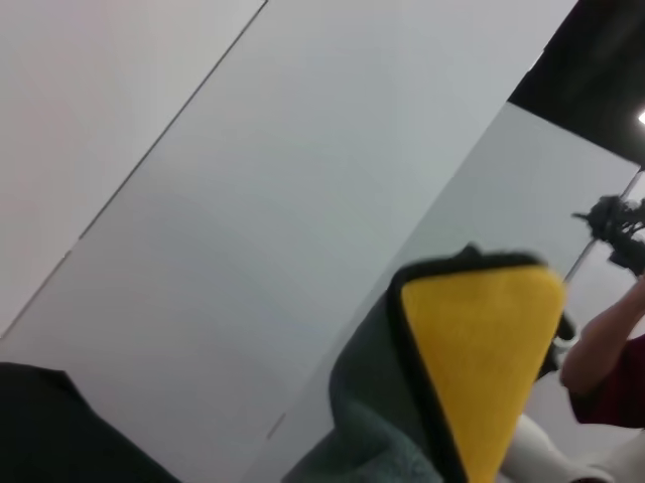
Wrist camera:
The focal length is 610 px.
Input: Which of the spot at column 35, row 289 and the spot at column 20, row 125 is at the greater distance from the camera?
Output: the spot at column 35, row 289
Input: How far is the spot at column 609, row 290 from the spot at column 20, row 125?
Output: around 127.3 cm
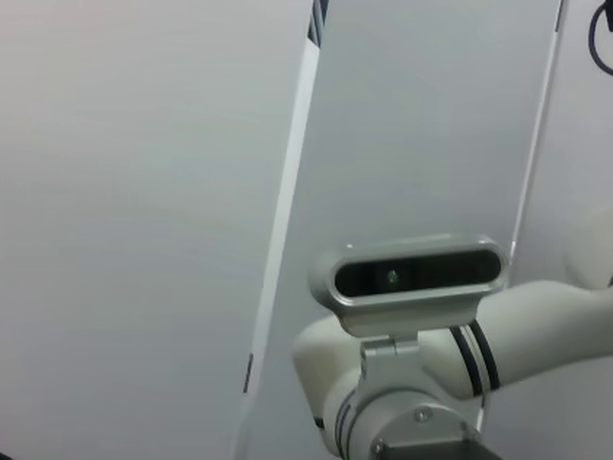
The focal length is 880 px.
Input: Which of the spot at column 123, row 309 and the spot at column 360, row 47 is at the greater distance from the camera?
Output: the spot at column 360, row 47
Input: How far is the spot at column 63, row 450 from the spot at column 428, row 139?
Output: around 82.7 cm
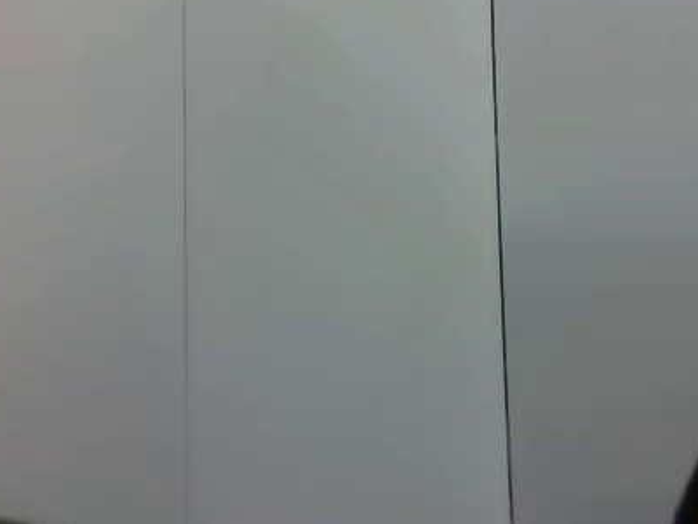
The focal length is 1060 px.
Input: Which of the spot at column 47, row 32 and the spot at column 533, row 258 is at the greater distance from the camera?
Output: the spot at column 533, row 258
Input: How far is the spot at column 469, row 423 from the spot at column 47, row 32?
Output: around 45.8 cm
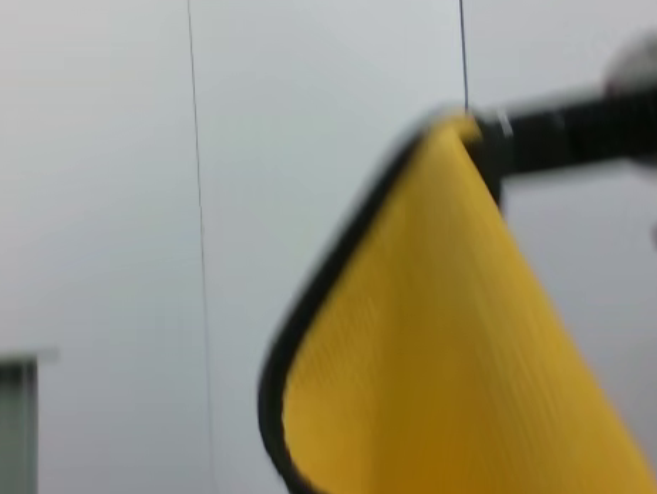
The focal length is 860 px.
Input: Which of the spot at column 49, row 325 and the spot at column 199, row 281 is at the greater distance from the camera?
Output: the spot at column 199, row 281
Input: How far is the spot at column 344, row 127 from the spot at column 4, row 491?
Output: around 54.5 cm
